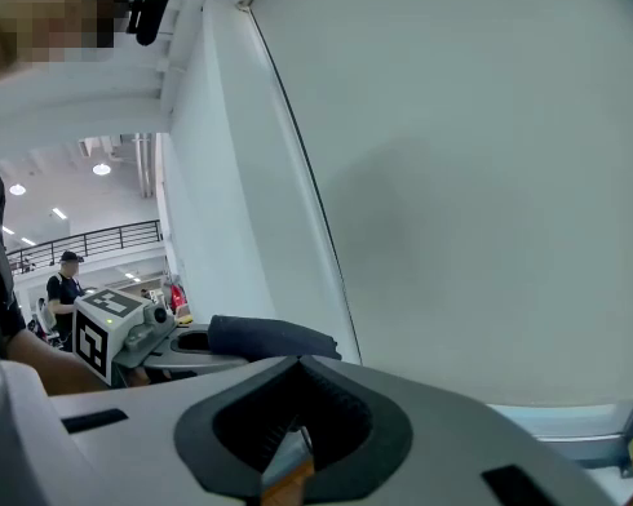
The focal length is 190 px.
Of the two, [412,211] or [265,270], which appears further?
[265,270]

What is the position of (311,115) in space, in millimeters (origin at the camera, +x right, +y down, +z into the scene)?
(-9, -422, 532)

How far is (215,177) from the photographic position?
0.594 meters

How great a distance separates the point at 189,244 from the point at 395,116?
140.4cm

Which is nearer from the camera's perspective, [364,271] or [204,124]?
[364,271]

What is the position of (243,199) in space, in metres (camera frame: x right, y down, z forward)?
(-0.179, -0.134, 0.455)

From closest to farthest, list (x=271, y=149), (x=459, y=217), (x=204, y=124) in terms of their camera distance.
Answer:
(x=459, y=217)
(x=271, y=149)
(x=204, y=124)

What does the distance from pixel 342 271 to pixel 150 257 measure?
7.322m

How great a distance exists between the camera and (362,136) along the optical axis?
0.438 meters

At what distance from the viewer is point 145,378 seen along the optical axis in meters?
0.126

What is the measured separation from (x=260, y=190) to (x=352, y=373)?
49.0 centimetres

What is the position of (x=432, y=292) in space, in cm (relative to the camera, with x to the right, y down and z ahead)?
(25.1, 8.2, 38.4)

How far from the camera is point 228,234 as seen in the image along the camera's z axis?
576 millimetres

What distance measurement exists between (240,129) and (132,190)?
24.260ft

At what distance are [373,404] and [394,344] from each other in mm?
483

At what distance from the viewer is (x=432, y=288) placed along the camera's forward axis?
1.257 feet

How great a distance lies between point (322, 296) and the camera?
546 millimetres

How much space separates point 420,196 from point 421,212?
32 millimetres

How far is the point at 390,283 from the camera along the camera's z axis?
0.455 metres

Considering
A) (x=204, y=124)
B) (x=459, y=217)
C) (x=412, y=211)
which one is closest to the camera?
(x=459, y=217)

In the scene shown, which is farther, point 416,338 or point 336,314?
point 336,314

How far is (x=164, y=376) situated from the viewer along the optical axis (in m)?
0.131

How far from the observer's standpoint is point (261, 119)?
0.540 meters
